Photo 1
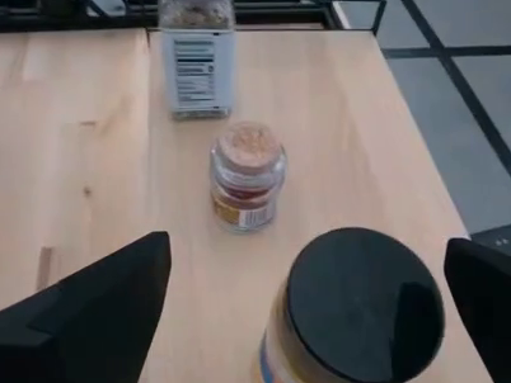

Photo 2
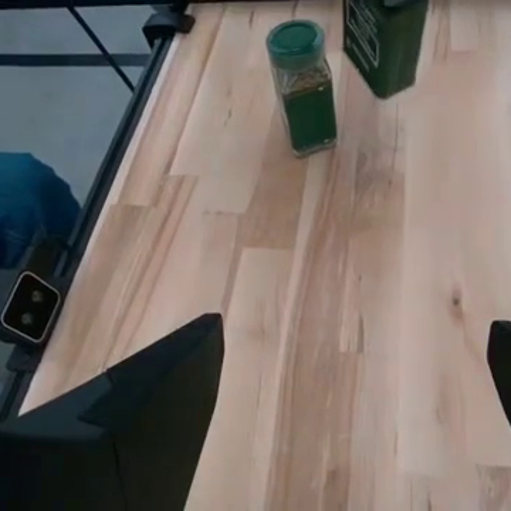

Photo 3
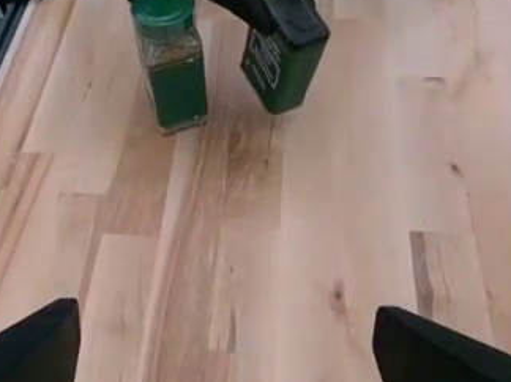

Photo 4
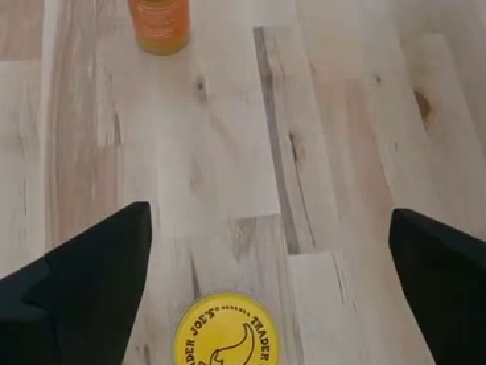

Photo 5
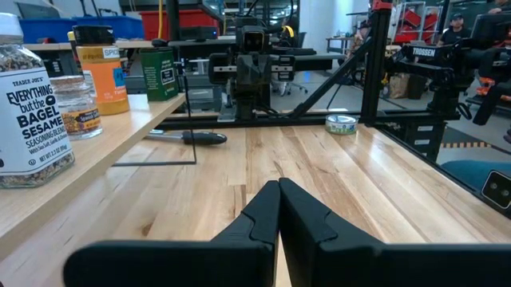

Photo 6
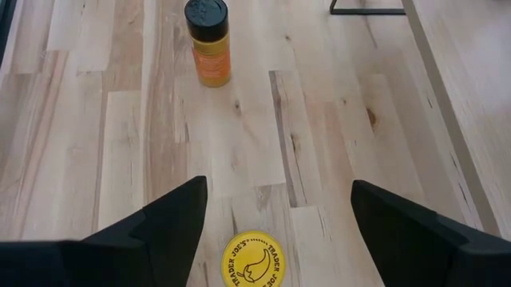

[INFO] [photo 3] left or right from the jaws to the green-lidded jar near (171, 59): left
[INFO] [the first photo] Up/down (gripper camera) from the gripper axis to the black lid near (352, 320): down
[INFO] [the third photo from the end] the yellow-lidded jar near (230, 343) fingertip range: 11 cm
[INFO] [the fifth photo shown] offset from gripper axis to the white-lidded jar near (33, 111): 16 cm to the left, then 2 cm up
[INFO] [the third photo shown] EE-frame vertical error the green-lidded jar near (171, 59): 5 cm up
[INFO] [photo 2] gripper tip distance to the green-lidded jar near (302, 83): 29 cm
